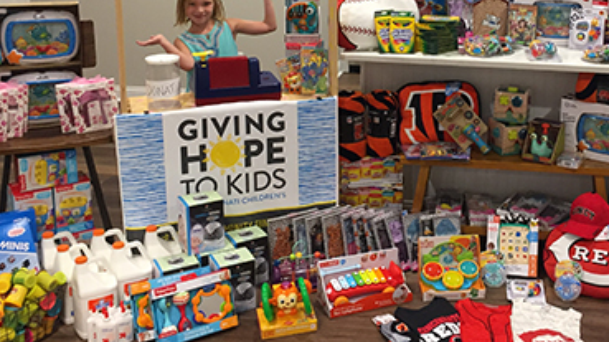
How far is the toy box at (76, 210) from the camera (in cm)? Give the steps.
Opposite edges: (80, 172), (83, 239)
True size ≈ 27.8 cm
Apparent size = √((83 − 80)² + (239 − 172)²) = 67 px
Focal length ≈ 800 px
Distance from the camera = focal length × true size ÷ apparent size = 800 × 27.8 ÷ 67 = 331.9 cm
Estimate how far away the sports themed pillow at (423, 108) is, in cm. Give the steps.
Opposite edges: (399, 112), (479, 112)
True size ≈ 36.4 cm
Apparent size = 479 − 399 = 80 px
Distance from the camera = focal length × true size ÷ apparent size = 800 × 36.4 ÷ 80 = 364.0 cm
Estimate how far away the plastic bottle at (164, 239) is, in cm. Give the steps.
Opposite edges: (143, 243), (180, 243)
True size ≈ 14.0 cm
Apparent size = 180 − 143 = 37 px
Distance from the camera = focal length × true size ÷ apparent size = 800 × 14.0 ÷ 37 = 302.7 cm
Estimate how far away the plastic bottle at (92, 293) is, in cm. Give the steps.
Opposite edges: (83, 255), (86, 339)
True size ≈ 28.5 cm
Apparent size = √((86 − 83)² + (339 − 255)²) = 84 px
Distance from the camera = focal length × true size ÷ apparent size = 800 × 28.5 ÷ 84 = 271.4 cm
